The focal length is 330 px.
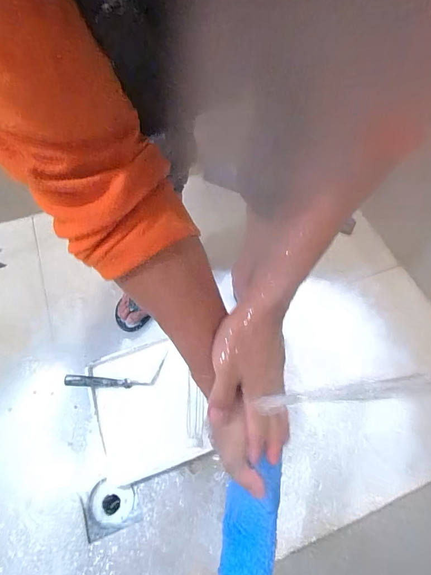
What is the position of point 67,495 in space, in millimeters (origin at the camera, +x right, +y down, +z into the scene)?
(-324, 455, 701)

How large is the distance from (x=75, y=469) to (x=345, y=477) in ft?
2.007

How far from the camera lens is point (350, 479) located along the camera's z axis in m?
0.735

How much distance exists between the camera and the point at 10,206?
1.424 metres

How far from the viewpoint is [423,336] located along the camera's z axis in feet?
2.908

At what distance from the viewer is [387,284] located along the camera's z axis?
995 millimetres

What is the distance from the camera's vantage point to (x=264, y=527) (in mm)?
352

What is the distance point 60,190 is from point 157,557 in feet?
2.421

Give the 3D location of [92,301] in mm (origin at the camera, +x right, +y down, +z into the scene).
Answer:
(-348, 42, 928)

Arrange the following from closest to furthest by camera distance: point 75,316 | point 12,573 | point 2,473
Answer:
point 12,573 < point 2,473 < point 75,316

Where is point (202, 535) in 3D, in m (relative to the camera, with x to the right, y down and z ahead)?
(-0.028, 0.522, 0.673)

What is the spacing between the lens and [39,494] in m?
0.698

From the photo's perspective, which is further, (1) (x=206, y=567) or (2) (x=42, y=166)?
(1) (x=206, y=567)

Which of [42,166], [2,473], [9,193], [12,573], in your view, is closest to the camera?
[42,166]

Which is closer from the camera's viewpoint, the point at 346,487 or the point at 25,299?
the point at 346,487

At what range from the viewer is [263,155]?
27.4 cm

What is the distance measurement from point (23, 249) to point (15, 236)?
2.27 inches

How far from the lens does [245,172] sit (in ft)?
0.924

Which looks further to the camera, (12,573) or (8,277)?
(8,277)

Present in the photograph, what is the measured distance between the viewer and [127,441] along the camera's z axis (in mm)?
727

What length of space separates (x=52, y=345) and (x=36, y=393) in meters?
0.128

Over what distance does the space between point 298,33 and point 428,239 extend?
939 mm

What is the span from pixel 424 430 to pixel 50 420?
2.952 ft
